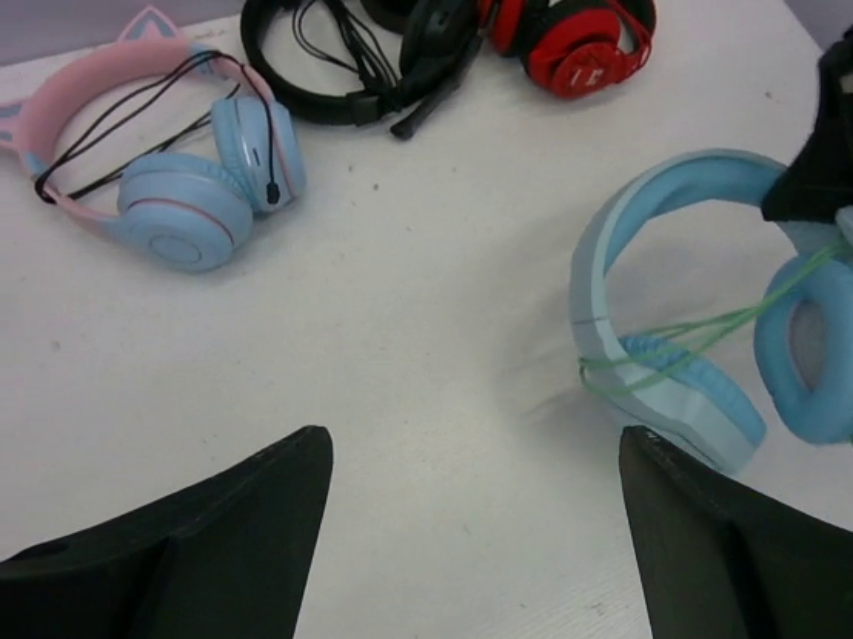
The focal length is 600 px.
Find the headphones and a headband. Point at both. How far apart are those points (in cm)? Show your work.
Headphones: pixel (565, 40), depth ~ 49.7 cm
Headband: pixel (151, 48), depth ~ 46.4 cm
Gap across the image ~ 32.8 cm
Depth gap = 49.7 - 46.4 = 3.3 cm
Total distance = sqrt(gap across the image**2 + depth gap**2) = sqrt(32.8**2 + 3.3**2) = 33.0 cm
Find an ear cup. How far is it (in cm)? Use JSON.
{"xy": [822, 413], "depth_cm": 33.8}
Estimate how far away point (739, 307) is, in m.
0.53
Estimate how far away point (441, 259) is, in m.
0.49
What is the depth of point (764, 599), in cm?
6.9
